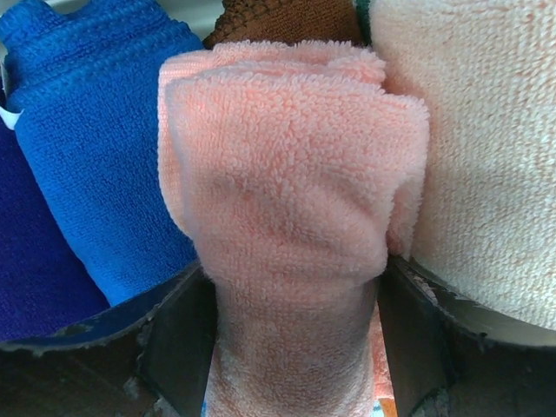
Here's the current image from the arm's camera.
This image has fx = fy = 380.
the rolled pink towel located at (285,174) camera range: 9.2 cm
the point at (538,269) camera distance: 9.4 cm
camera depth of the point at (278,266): 10.3 cm
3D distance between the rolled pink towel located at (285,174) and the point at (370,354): 7.7 cm
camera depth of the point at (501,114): 8.3 cm
